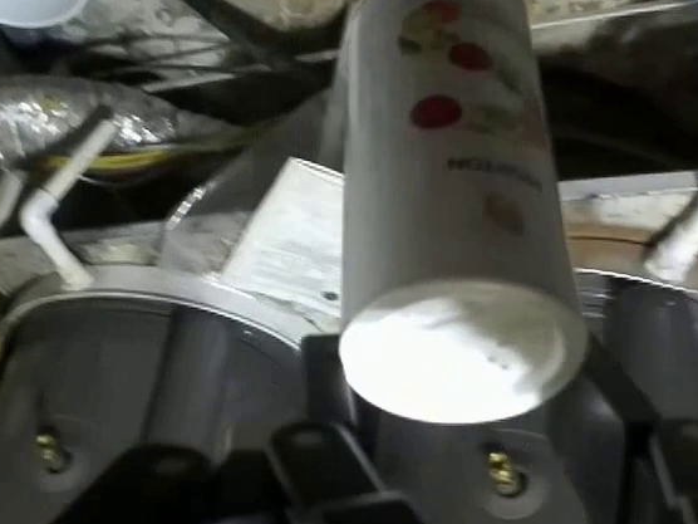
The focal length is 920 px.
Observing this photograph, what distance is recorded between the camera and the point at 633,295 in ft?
3.625

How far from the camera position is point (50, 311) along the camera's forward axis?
4.351 ft

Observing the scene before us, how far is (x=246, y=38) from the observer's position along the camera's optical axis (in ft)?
4.459

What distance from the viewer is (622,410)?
139 mm

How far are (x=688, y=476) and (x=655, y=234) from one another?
0.986 meters

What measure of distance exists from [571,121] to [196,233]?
1.809 feet

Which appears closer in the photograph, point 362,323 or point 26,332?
point 362,323

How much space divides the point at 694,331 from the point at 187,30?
32.59 inches

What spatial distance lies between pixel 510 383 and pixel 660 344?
0.963 metres

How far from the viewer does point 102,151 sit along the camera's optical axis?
128.7cm

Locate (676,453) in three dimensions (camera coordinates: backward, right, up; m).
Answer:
(-0.125, 0.043, -0.025)

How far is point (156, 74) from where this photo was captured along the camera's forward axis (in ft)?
4.733

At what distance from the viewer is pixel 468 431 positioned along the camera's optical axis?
1063 mm

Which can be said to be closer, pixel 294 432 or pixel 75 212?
pixel 294 432

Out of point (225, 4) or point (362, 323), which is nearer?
point (362, 323)

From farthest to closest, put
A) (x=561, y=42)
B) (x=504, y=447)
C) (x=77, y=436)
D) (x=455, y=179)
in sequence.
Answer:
(x=561, y=42), (x=77, y=436), (x=504, y=447), (x=455, y=179)

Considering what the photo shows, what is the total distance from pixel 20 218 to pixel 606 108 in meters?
0.826

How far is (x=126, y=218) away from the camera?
1315mm

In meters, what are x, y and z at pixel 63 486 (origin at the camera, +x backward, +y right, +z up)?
(-1.162, -0.369, -0.290)

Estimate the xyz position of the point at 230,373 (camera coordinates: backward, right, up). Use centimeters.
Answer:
(-124.4, -16.3, -15.2)

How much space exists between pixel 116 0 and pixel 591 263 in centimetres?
79.1

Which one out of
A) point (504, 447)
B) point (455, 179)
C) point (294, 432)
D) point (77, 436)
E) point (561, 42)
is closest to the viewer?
point (294, 432)

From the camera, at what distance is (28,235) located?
122.4cm
